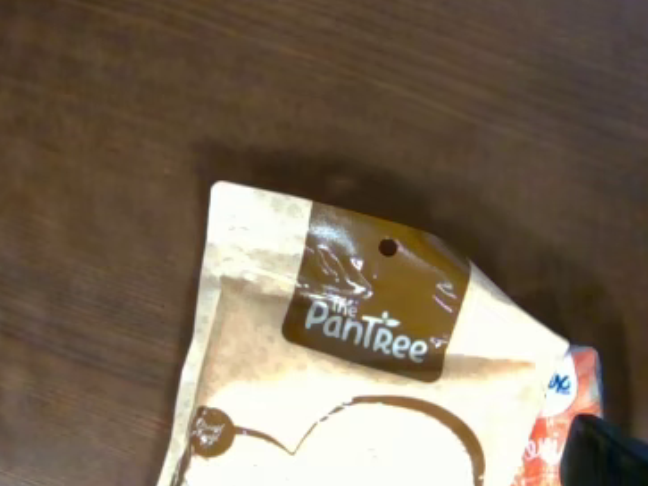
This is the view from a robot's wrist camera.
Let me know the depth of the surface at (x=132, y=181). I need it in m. The surface at (x=132, y=181) lies at roughly 0.270 m from the camera.
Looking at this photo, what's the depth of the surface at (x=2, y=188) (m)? The camera is separated from the surface at (x=2, y=188) by 0.266 m.
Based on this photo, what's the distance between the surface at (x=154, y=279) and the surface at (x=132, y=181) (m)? The distance separating the surface at (x=154, y=279) and the surface at (x=132, y=181) is roughly 0.048 m.
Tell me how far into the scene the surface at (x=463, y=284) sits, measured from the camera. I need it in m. The range from the camera to the surface at (x=463, y=284) is 0.240 m.
